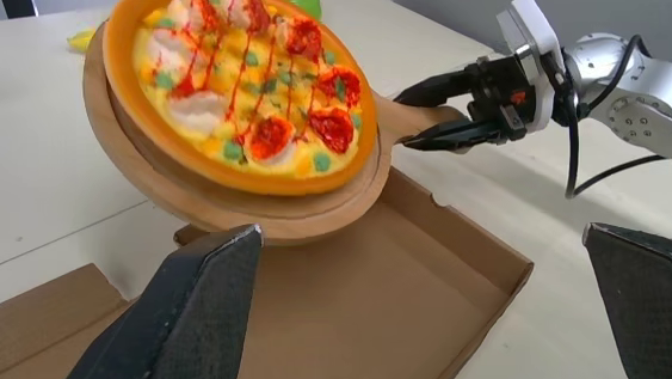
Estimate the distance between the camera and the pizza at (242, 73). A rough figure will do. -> 28 cm
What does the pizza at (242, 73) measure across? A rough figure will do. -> 14 cm
